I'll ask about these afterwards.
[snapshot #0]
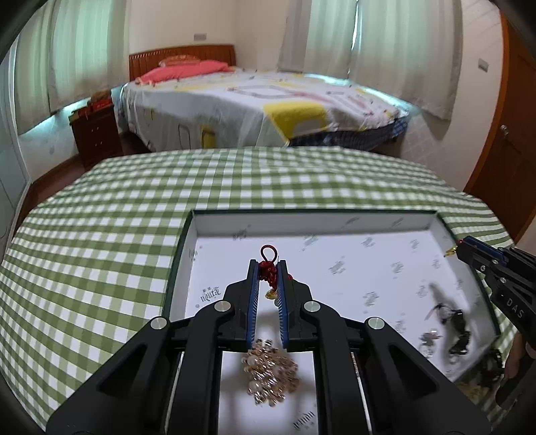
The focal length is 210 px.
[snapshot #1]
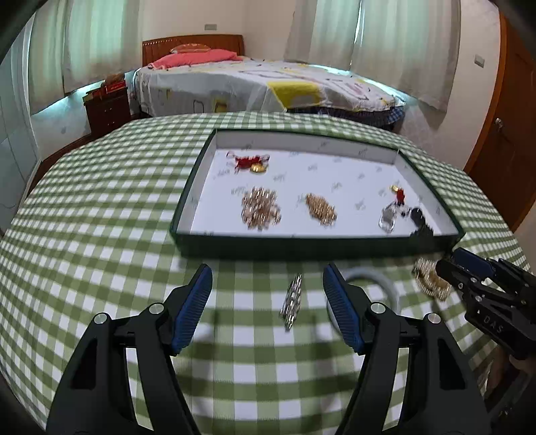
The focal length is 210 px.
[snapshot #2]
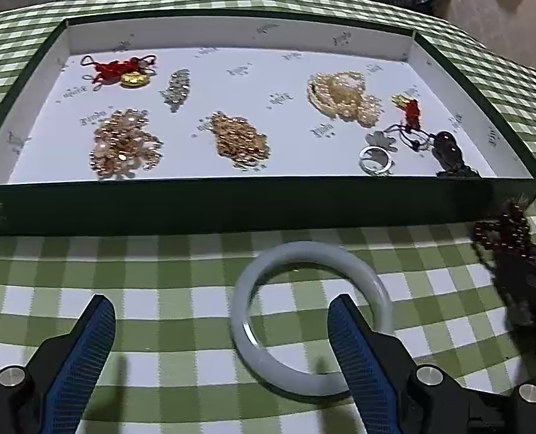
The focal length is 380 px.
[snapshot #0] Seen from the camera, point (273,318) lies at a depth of 6.1 inches.
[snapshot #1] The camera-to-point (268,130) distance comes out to 11.7 inches.
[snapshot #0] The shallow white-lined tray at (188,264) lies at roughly 7.0 inches from the camera.
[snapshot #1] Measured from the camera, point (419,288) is 6.3 inches away.
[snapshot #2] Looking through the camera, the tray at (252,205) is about 6.4 inches away.
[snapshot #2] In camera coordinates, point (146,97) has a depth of 9.4 inches.
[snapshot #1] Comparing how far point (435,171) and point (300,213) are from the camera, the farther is point (435,171).
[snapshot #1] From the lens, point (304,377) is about 4.2 inches away.
